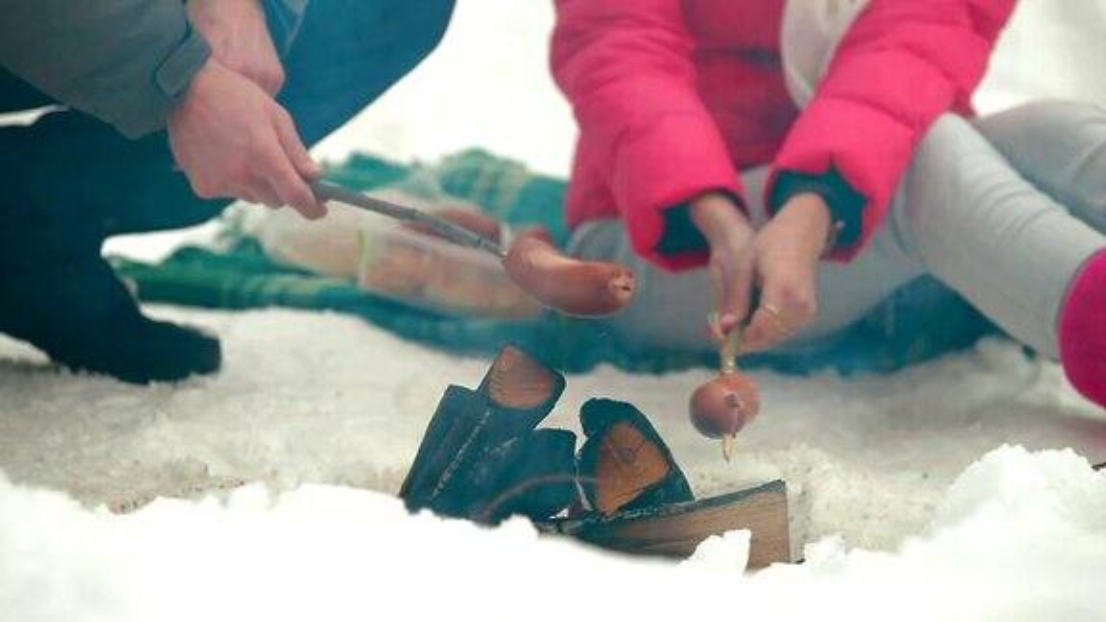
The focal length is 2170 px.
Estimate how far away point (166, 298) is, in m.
2.787
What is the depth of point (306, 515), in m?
1.805
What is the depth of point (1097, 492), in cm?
186.8
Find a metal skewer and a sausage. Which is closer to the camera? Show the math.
Metal skewer: pixel (406, 215), depth ≈ 215.8 cm
Sausage: pixel (567, 279), depth ≈ 193.3 cm
Compare the depths: 193.3 < 215.8
Closer: sausage
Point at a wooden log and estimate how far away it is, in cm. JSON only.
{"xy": [692, 526], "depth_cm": 187.2}
